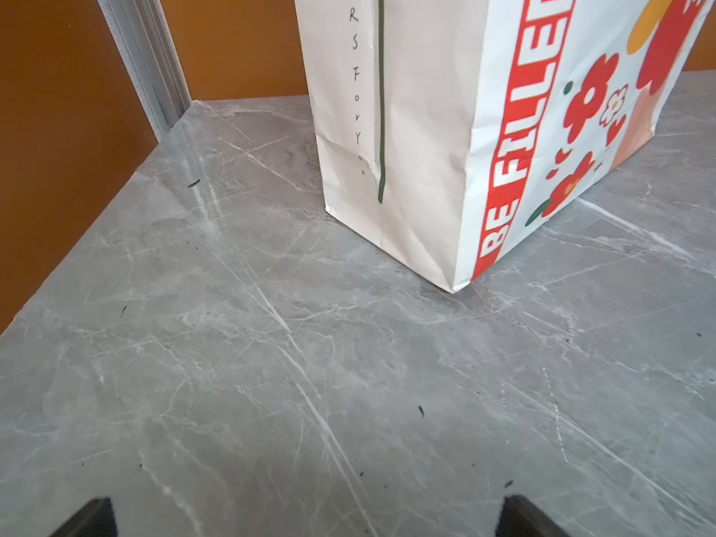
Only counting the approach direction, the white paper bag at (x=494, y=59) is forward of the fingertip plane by 0.098 meters.
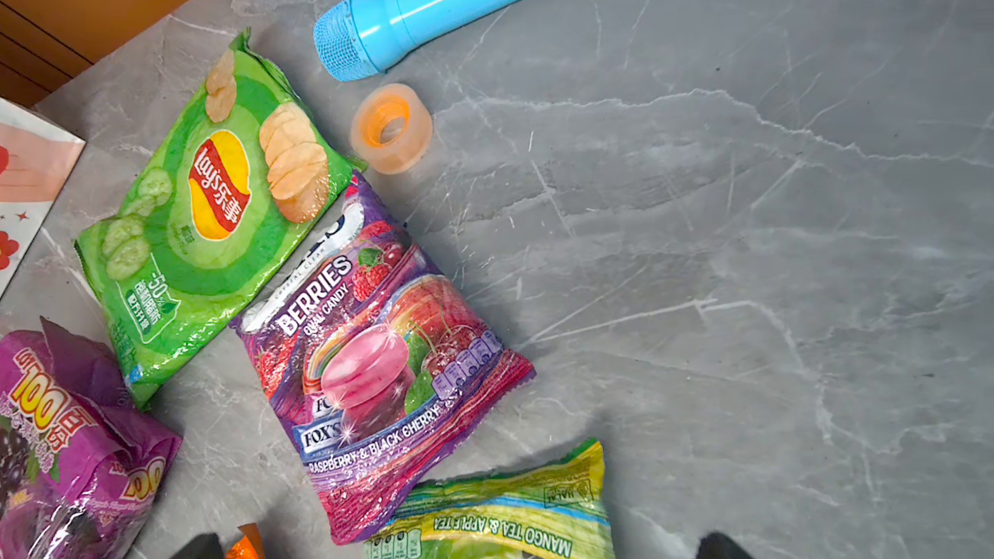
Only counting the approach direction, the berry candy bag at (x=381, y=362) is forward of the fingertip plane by 0.146 meters.
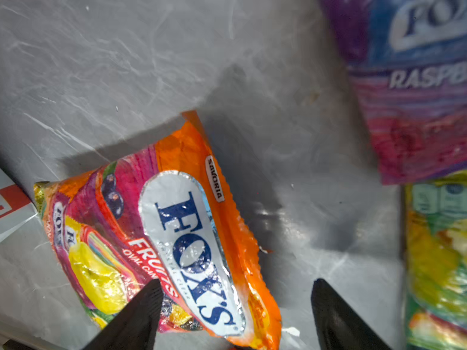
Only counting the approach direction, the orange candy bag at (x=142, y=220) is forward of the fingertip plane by 0.018 meters.
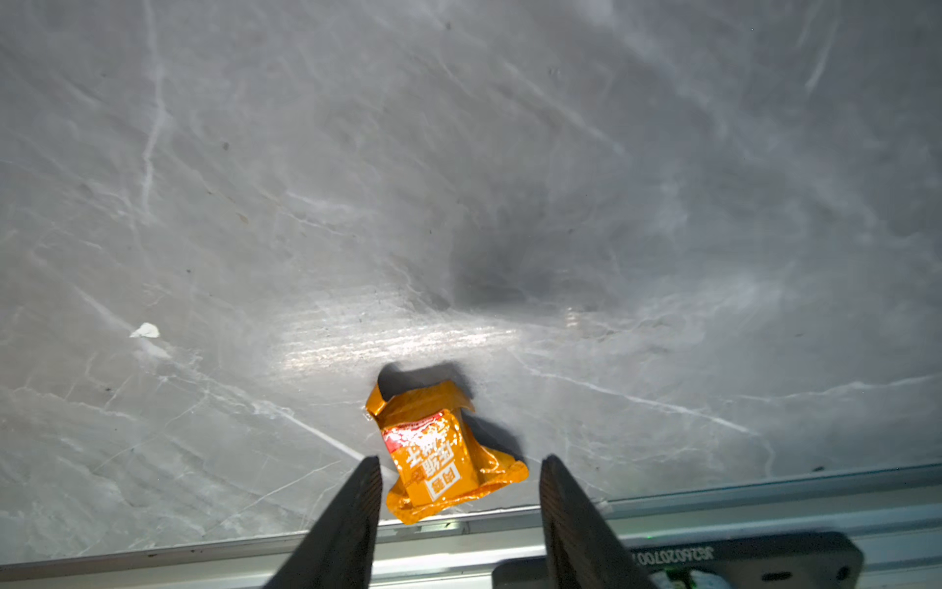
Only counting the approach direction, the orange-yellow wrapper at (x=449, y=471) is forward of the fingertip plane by 0.030 meters.
